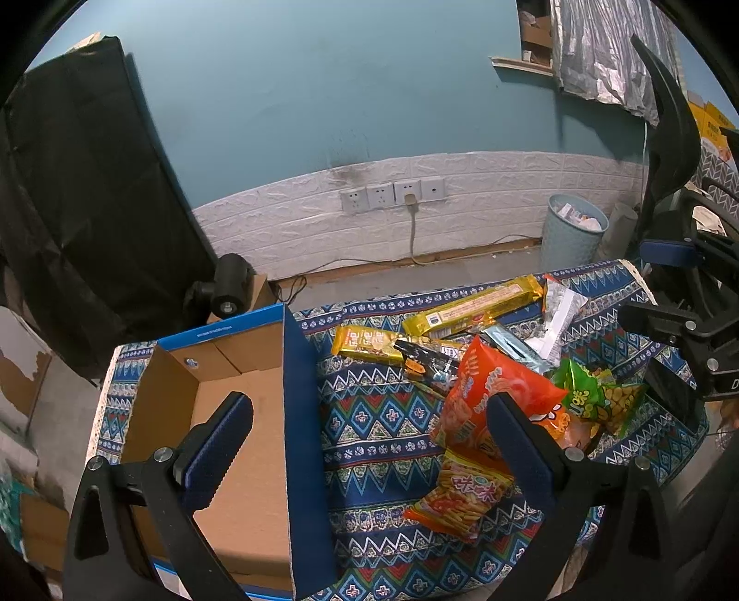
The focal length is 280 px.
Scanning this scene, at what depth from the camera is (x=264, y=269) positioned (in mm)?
1013

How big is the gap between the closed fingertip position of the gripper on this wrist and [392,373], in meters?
0.232

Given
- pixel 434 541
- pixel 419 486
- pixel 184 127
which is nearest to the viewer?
pixel 434 541

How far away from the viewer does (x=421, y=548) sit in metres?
0.208

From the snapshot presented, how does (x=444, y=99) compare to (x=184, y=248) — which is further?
(x=184, y=248)

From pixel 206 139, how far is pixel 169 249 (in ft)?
1.132

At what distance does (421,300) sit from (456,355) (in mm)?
112

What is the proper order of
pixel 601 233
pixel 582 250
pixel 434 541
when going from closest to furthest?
pixel 434 541, pixel 601 233, pixel 582 250

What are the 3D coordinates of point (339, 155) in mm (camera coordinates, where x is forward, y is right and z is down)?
(732, -82, -454)

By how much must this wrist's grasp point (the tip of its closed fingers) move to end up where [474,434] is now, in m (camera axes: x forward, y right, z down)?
(0.101, 0.099, 0.078)

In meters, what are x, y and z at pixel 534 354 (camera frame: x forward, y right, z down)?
(0.317, 0.213, 0.055)

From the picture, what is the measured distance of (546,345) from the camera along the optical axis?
315 mm

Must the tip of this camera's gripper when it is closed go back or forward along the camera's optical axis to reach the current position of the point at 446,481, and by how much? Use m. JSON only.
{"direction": "forward", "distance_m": 0.105}

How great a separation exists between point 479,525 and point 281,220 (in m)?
0.927

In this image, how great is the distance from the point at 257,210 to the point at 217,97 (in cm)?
40.0

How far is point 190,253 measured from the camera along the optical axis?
0.778 m

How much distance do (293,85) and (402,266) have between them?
0.729 m

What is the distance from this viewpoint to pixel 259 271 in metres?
1.014

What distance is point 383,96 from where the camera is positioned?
604 millimetres

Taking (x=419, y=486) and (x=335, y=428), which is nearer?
(x=419, y=486)

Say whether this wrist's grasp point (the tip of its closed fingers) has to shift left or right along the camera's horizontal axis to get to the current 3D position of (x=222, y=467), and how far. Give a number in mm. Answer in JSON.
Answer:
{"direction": "left", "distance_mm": 47}

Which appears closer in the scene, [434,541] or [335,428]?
[434,541]

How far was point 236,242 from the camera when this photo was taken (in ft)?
2.978

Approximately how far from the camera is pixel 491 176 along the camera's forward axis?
79.8 centimetres

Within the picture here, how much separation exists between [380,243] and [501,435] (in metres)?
0.936

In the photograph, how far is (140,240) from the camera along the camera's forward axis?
0.545m

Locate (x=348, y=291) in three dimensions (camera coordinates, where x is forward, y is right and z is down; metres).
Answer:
(1.011, -0.067, -0.075)
